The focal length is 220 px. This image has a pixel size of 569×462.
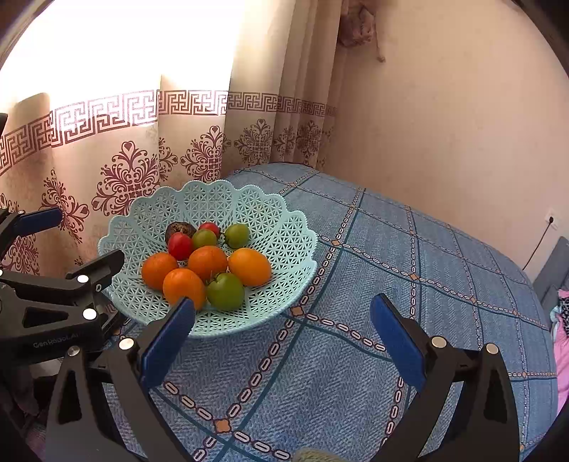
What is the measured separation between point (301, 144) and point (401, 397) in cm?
79.0

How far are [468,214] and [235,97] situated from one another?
3.925 ft

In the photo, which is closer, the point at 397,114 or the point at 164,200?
the point at 164,200

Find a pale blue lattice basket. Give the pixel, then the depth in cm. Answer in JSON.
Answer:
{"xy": [285, 227], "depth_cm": 25.1}

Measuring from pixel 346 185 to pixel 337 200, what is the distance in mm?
130

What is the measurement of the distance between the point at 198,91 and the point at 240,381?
419 mm

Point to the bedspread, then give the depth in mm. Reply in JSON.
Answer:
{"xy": [409, 284], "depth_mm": 255}

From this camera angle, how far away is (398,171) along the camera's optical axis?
96.6 centimetres

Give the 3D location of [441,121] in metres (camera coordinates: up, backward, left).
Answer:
(0.544, -0.738, -0.762)

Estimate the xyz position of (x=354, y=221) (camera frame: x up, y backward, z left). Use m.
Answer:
(0.021, -0.348, -0.118)

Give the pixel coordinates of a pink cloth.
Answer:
(562, 341)

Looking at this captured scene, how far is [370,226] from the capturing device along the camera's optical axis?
347 millimetres

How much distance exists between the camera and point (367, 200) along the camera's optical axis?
443mm

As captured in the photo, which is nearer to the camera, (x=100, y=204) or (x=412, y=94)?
(x=100, y=204)

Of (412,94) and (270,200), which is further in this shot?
(412,94)

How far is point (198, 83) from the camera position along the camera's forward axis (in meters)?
0.300

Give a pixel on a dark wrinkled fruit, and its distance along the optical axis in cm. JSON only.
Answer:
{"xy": [179, 229], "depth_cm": 22.5}

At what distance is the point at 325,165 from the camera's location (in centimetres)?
113.4

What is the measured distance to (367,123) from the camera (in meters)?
0.928

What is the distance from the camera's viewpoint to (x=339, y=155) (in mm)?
1076

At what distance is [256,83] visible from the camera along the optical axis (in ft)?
1.451
